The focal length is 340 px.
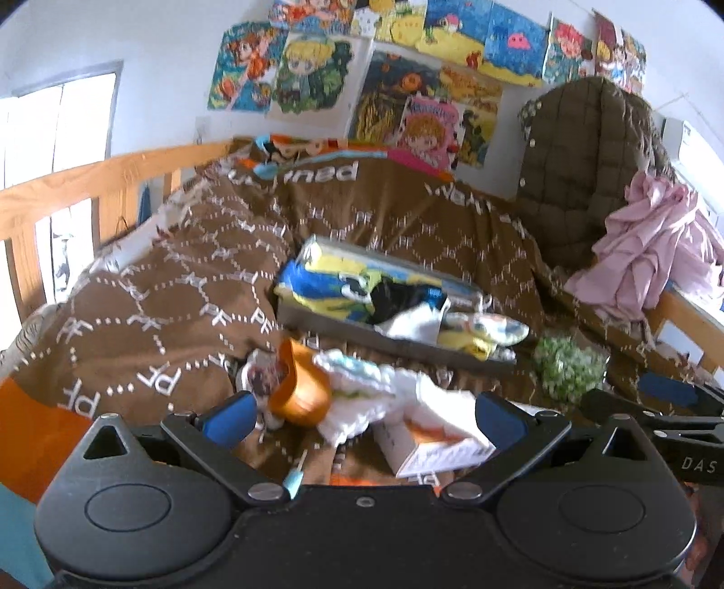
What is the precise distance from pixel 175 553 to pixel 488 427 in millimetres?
112

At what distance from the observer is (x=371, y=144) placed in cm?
113.7

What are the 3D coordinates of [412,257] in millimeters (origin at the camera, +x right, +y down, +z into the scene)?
(96, -117, 699)

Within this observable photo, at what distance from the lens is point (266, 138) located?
95.2cm

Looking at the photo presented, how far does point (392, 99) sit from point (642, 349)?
1.099m

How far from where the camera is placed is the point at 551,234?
86.3cm

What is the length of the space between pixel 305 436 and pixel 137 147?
141.2cm

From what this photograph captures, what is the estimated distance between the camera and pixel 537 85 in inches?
39.35

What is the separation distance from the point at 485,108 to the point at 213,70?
3.429 feet

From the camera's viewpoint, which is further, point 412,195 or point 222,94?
point 222,94

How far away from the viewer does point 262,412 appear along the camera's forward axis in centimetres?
28.3

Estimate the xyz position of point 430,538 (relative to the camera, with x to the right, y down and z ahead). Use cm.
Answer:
(1.1, 3.8, 4.7)

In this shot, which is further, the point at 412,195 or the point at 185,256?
the point at 412,195

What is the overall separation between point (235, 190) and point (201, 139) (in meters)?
0.606

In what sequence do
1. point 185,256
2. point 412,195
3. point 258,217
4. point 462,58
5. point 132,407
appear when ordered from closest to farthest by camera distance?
point 132,407 < point 185,256 < point 258,217 < point 412,195 < point 462,58

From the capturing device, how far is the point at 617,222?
26.23 inches

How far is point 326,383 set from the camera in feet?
0.987

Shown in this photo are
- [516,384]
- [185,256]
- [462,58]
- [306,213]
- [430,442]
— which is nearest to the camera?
[430,442]

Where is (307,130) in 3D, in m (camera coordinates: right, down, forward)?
(-0.215, -0.659, 1.089)

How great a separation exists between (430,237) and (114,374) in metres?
0.666

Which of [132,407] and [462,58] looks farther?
[462,58]

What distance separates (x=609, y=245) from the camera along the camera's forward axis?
64.1cm

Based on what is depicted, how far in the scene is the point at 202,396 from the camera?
0.250 meters
